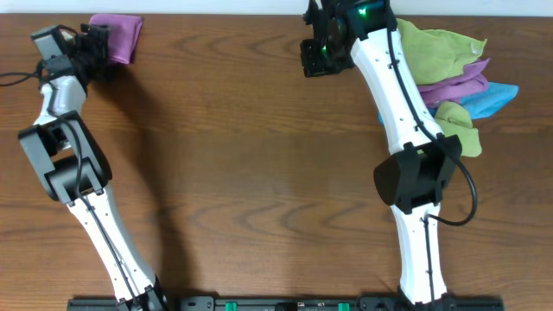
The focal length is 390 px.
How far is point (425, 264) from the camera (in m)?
0.64
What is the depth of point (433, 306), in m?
0.67
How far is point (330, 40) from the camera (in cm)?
67.9
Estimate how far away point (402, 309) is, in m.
0.70
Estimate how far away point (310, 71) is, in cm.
73.8
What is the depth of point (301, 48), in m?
0.74
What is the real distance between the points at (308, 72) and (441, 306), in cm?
47.5
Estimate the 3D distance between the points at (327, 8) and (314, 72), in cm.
12.3
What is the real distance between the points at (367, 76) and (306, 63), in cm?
17.4
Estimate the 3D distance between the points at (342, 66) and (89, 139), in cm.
46.8
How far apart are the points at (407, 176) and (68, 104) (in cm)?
56.5
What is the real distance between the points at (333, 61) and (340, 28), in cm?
13.2
